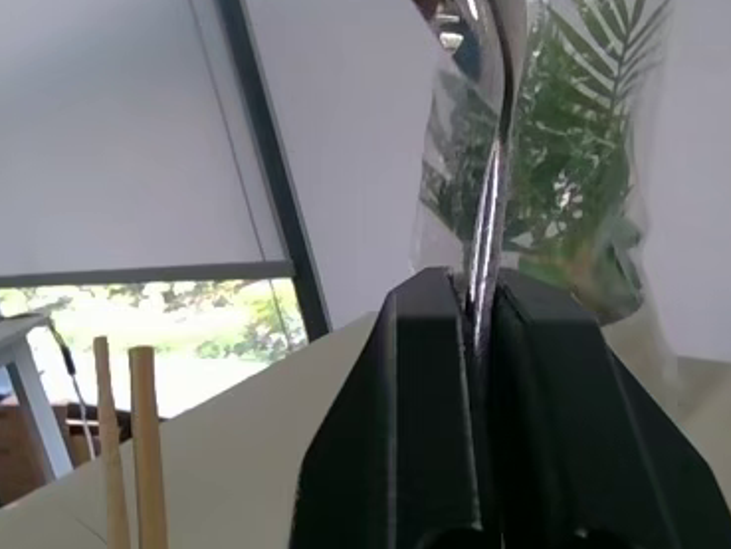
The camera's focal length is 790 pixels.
Where along the depth axis is the surface at (x=327, y=450), counting from the camera? In inches, please. Round it.

3 inches

How far would I have to move to get from the surface at (x=264, y=64) to the surface at (x=486, y=8) in a straight line? In inches, please. Round it.

43 inches

From where this photo was taken, how far away is the surface at (x=264, y=64)? In inches, please. Round it.

45 inches

